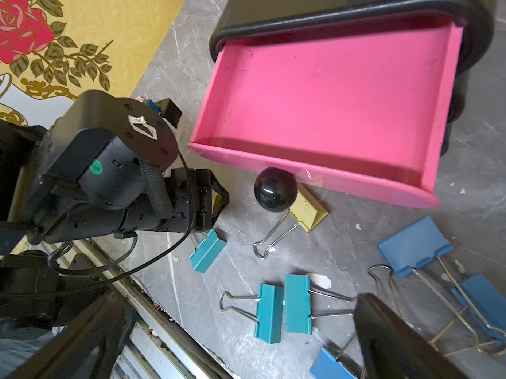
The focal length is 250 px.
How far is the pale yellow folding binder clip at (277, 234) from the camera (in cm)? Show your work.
Actual size ≈ 9.7 cm
Endpoints: (256, 255), (314, 198)
Size in pixels = √((314 − 256)² + (255 − 198)²) = 81 px
Depth = focal length × actual size / size in pixels = 250 × 9.7 / 81 = 29.9 cm
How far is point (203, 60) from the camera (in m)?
0.529
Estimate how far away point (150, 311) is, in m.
0.341
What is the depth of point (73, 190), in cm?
16.3
